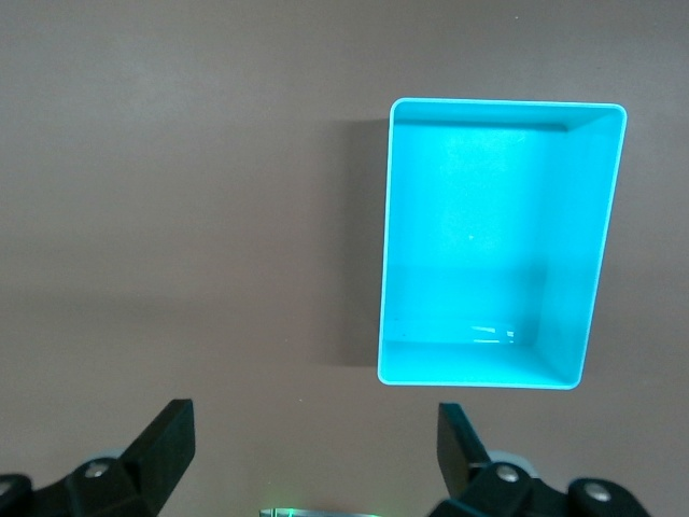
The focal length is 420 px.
(1) What distance is the spot at pixel 406,52 from the camera at in centimetres?
Solution: 50.7 centimetres
(2) What distance is the spot at pixel 65,127 from the camera at in centimetres?
Solution: 53.2 centimetres
(3) What distance is the spot at pixel 548,173 from the camera at in centimetres?
Solution: 53.6 centimetres
(4) What distance is the spot at pixel 469,165 from the camera at in centimetres?
Solution: 53.6 centimetres
(5) What distance is the spot at pixel 104,71 from the camera at in centimetres?
Solution: 51.7 centimetres
(6) What distance is the spot at pixel 128,53 from the camera at in centimetres?
Solution: 51.2 centimetres
(7) From where this photo was taken, how far away is the spot at pixel 600,145 in centimetres?
Solution: 45.9 centimetres
